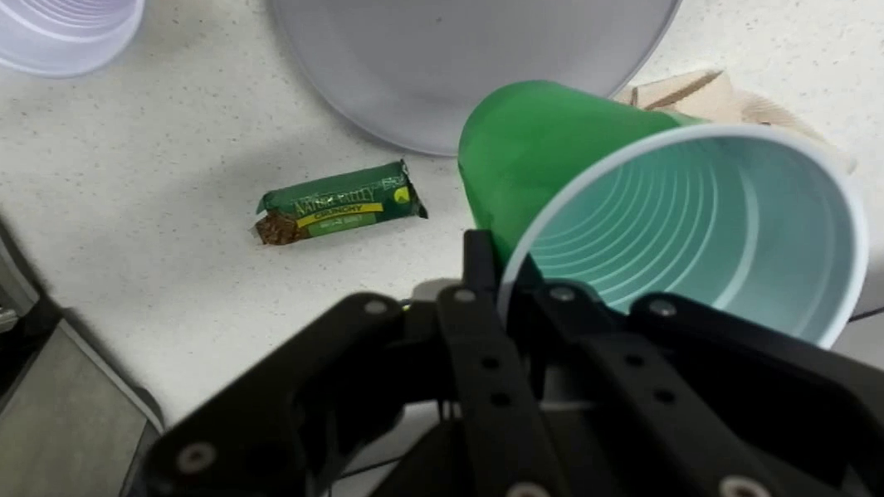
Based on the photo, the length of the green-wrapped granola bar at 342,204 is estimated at twelve centimetres.
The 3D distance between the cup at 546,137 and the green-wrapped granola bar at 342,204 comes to thirty-one centimetres.
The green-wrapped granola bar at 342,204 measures four centimetres across.
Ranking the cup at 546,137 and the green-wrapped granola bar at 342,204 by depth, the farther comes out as the green-wrapped granola bar.
